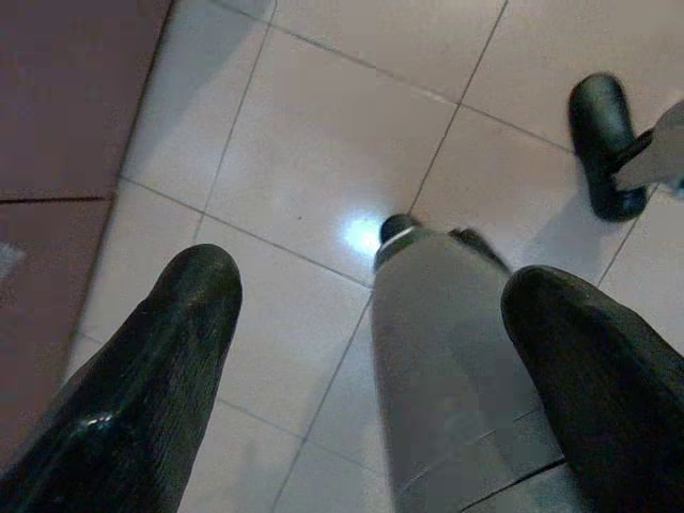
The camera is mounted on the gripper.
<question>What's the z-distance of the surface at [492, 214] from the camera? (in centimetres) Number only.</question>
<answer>61.8</answer>
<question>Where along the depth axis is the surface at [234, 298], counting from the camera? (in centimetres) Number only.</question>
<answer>9.8</answer>
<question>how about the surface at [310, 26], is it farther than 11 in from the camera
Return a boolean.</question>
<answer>true</answer>
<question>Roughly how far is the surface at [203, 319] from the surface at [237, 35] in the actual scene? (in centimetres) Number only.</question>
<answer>62.8</answer>
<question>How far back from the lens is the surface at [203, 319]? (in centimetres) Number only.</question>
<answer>7.7</answer>
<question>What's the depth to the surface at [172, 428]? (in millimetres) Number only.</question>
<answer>66</answer>
